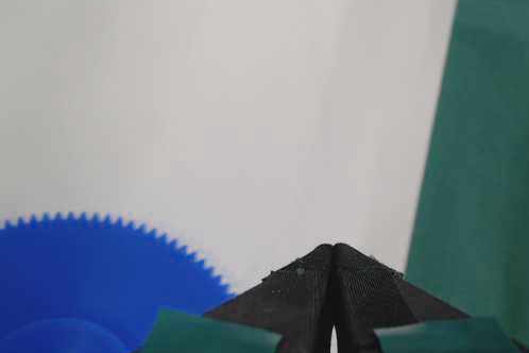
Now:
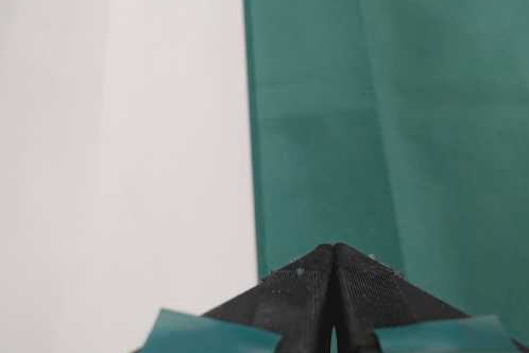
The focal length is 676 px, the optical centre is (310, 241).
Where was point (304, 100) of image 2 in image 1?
[506, 21]
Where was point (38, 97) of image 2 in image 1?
out of view
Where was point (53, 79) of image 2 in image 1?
out of view
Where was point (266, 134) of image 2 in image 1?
[459, 43]
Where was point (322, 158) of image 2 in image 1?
[508, 90]
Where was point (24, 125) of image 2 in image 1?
out of view
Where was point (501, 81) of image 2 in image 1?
out of view
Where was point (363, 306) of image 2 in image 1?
on the gripper
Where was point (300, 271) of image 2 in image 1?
on the gripper
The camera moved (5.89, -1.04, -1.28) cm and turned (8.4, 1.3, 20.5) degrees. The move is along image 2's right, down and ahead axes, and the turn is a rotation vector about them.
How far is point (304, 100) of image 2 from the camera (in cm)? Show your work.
Same point in image 1: (506, 21)
Lens distortion: small
With the camera's turn undone = (506, 21) rotated by (-8.4, -1.3, -20.5) degrees = (414, 76)
Disparity in x = 414 - 304 = 110 px
Pixels from centre = 414 - 310 = 104 px
Depth = (focal length * move right - pixels from centre * move ahead) / disparity = (676 * 5.89 - 104 * (-1.28)) / 110 = (3981.64 - (-133.12)) / 110 = 4114.76 / 110 = 37.4 cm
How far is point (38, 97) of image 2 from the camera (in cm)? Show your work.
Same point in image 1: out of view, so can't triangulate
Estimated depth ~ 36.4 cm
